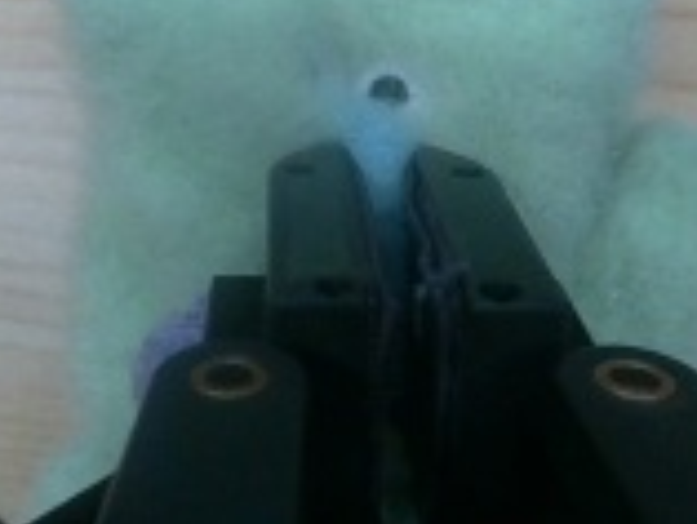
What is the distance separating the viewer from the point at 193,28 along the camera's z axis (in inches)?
3.77

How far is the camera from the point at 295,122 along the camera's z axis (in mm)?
96

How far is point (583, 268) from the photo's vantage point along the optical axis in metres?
0.113

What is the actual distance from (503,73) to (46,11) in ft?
0.294

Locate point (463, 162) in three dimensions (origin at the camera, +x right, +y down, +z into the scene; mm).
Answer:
(11, -10, 97)

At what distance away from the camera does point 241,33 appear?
0.096 metres

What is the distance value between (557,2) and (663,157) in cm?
2.3

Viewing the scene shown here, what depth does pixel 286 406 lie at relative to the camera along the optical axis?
66 millimetres

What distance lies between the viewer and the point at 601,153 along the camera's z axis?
116 millimetres

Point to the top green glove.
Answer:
(339,6)

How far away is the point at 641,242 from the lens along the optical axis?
113mm

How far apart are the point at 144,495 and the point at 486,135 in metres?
0.065

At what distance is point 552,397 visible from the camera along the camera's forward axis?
0.237 ft

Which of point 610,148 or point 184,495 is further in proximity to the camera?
point 610,148

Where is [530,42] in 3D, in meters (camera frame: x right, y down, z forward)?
(0.021, -0.026, 0.113)
